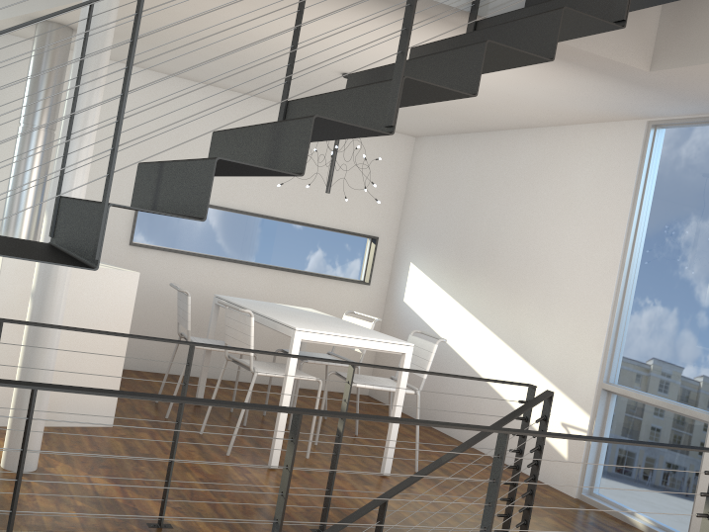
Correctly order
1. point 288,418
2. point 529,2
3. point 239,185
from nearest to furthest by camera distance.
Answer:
1. point 529,2
2. point 288,418
3. point 239,185

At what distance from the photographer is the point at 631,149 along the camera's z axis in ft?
16.8

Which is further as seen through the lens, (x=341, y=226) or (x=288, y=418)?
(x=341, y=226)

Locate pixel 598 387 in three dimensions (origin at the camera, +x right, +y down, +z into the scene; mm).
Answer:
(1392, 691, 5068)

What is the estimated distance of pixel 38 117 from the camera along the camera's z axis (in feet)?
17.1

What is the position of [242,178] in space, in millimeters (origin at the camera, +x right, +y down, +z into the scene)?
(-861, -674, 6717)

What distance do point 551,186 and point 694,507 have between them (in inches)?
86.5

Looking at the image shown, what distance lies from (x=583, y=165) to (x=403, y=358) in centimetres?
175

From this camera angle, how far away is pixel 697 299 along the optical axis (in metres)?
4.62

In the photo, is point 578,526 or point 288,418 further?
point 288,418

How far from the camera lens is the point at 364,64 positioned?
4903 mm

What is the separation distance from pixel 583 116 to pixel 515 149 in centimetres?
86

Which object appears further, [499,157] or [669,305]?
[499,157]

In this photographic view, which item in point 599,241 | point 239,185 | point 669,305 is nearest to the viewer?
point 669,305

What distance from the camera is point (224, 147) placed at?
3.00m

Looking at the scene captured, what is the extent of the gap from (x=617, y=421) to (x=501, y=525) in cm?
117

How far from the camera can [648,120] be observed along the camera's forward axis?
503cm

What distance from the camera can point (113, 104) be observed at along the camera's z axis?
6234 millimetres

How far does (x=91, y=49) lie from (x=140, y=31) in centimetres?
154

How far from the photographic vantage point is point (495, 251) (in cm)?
611

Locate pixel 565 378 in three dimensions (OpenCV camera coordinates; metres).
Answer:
(1.26, 0.67, 5.30)

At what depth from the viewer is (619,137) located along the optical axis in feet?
17.1

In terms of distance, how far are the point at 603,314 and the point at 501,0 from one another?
2163 mm
